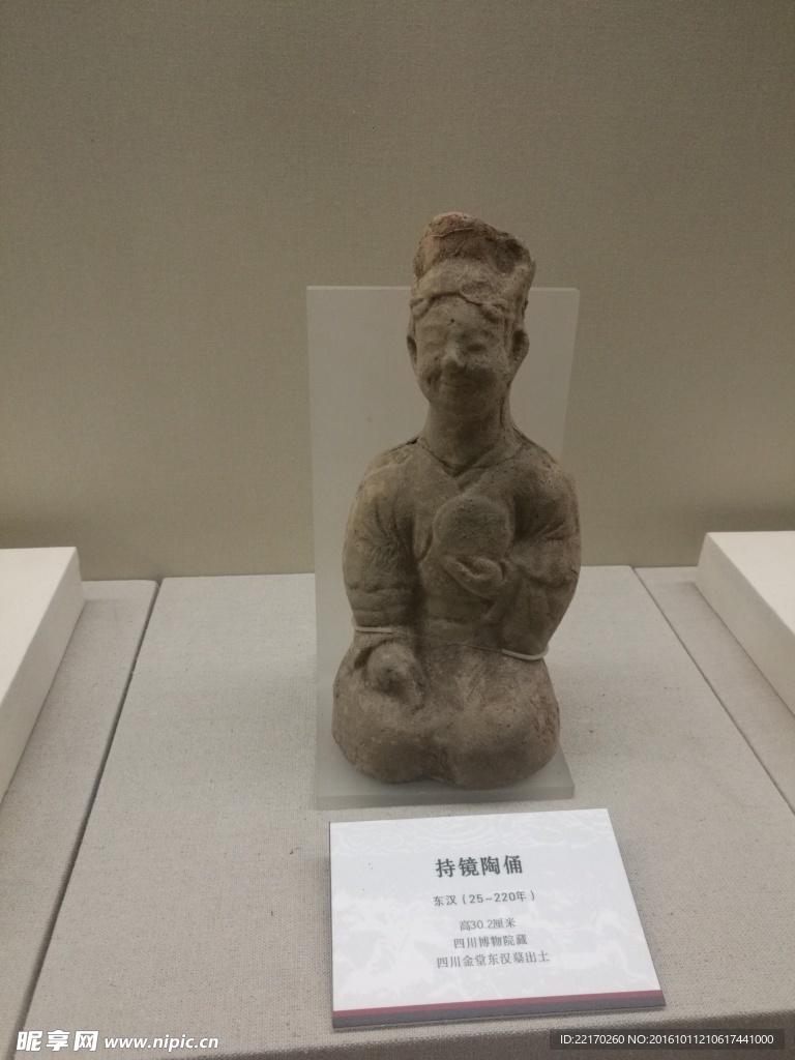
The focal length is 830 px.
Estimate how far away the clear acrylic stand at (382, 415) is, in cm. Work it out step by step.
Edge pixels: (402, 286), (402, 806)
Physical size: about 29.2 cm
Apparent size = 806 - 286 = 520 px
Distance = focal length * physical size / apparent size = 830 * 29.2 / 520 = 46.6 cm
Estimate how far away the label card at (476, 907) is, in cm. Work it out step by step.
Edge pixels: (330, 930), (638, 911)
Physical size: about 15.1 cm
Apparent size = sqrt((638 - 330)^2 + (930 - 911)^2) = 309 px
Distance = focal length * physical size / apparent size = 830 * 15.1 / 309 = 40.6 cm
